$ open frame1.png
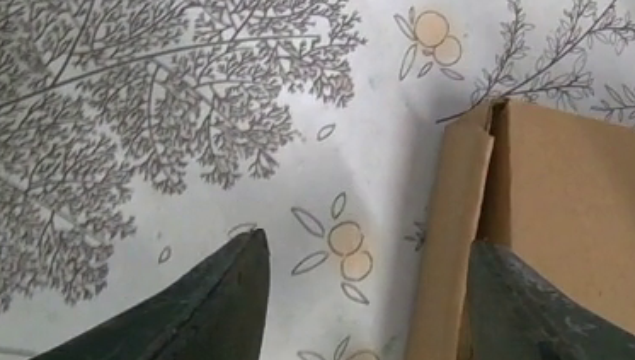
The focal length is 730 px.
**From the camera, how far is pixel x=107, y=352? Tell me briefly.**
That's 3.5 in.

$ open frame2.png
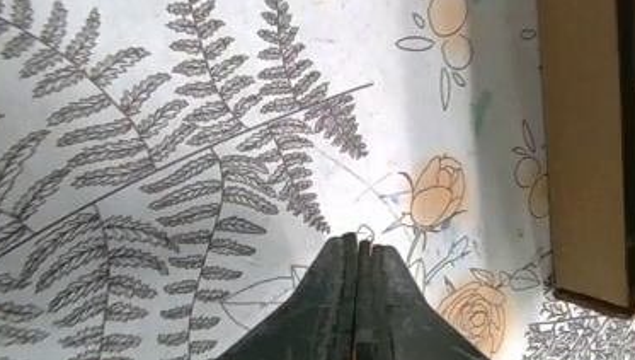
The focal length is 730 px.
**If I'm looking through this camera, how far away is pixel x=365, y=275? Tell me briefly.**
It's 4.8 in away.

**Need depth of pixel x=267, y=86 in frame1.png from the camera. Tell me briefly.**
Close to 7.3 in.

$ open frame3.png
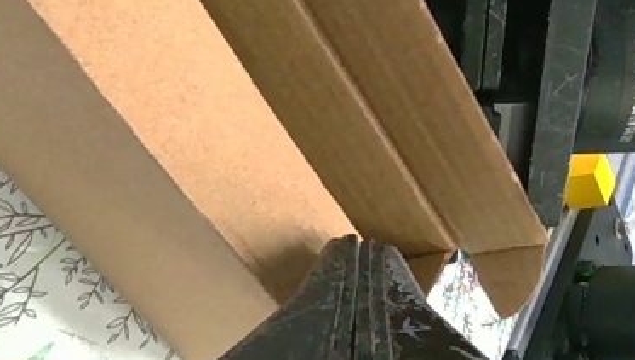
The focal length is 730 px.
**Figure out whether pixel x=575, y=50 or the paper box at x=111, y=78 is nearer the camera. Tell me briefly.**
The nearer one is the paper box at x=111, y=78.

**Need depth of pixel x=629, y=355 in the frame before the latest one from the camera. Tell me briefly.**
Close to 9.2 in.

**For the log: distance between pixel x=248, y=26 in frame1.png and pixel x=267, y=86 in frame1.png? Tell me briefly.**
Straight line: 0.6 in.

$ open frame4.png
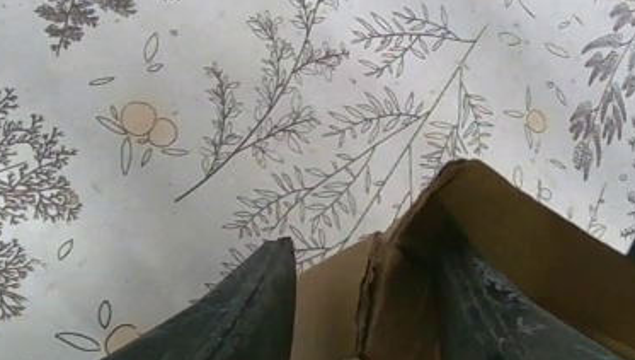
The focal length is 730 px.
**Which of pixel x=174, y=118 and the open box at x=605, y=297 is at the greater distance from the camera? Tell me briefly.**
Pixel x=174, y=118 is the more distant one.

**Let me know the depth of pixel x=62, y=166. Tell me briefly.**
Close to 7.8 in.

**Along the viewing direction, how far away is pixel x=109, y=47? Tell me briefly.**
Approximately 8.3 in.

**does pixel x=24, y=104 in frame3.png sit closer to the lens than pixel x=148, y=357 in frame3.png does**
yes

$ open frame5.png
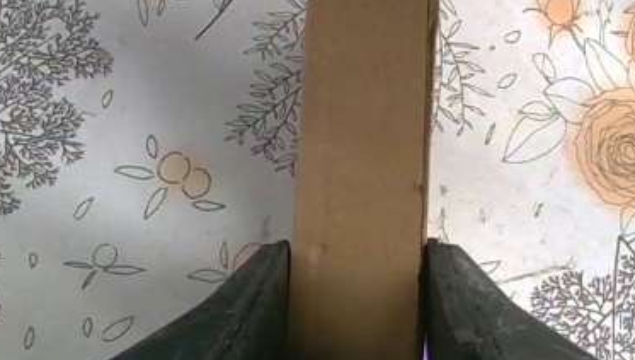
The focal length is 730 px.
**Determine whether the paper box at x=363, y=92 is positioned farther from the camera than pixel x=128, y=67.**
no

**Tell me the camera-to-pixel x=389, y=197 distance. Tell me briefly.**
Its depth is about 5.1 in.

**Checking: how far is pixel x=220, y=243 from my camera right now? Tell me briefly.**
It's roughly 8.6 in from the lens.

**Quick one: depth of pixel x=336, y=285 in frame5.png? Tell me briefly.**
It's 5.0 in away.

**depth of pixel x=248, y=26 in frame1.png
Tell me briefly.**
Roughly 7.2 in.

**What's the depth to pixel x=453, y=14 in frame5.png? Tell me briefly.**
Around 9.3 in.

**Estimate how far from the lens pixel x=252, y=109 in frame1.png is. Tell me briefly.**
It's 7.3 in away.

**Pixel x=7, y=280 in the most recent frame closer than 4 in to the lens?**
no

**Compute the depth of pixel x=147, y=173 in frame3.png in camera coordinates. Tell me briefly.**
Estimated at 5.6 in.

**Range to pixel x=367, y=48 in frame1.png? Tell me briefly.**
The depth is 7.6 in.

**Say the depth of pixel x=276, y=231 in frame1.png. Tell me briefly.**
7.4 in or so.

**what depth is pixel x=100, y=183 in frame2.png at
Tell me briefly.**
I'd estimate 5.5 in.

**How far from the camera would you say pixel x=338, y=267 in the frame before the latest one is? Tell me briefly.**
Maybe 6.0 in.

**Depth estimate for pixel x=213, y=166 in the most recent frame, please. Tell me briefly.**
Depth: 8.7 in.

